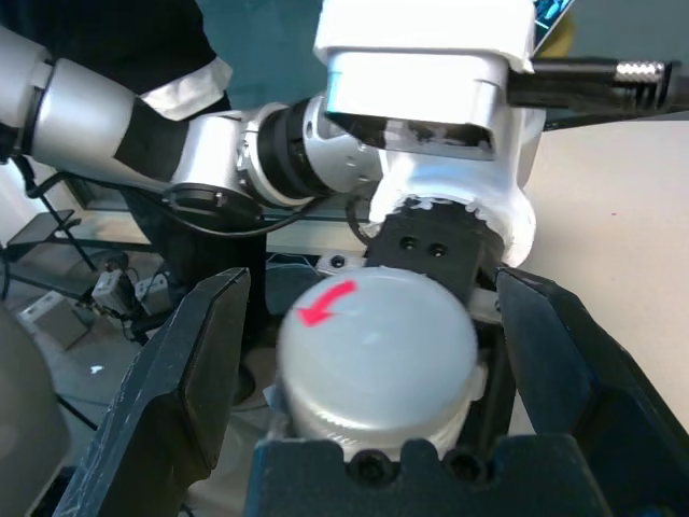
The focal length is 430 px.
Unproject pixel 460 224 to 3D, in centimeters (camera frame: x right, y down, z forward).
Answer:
(5.1, -1.5, 17.6)

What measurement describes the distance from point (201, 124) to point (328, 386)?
0.26 metres

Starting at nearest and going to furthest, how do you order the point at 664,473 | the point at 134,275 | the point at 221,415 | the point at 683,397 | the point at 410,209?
1. the point at 664,473
2. the point at 221,415
3. the point at 410,209
4. the point at 683,397
5. the point at 134,275

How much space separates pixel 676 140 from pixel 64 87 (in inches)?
27.08

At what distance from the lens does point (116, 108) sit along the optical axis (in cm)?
27.9

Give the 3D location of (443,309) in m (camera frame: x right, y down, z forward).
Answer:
(0.029, 0.014, 0.115)

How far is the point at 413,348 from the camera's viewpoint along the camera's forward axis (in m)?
0.11

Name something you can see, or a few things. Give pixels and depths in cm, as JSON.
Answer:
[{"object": "red arrow", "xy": [322, 302], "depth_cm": 11.9}]

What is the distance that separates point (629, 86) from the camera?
0.425 ft

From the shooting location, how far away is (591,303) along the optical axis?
0.36 metres

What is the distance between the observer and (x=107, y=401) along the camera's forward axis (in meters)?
1.18

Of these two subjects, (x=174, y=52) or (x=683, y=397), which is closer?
(x=683, y=397)

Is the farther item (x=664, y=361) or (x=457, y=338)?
(x=664, y=361)

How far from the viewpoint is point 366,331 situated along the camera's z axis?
0.363ft

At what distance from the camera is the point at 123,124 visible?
0.917ft

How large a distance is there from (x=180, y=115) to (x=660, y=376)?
70.9cm

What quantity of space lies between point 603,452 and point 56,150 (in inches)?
12.74

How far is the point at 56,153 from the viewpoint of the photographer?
27.5 centimetres
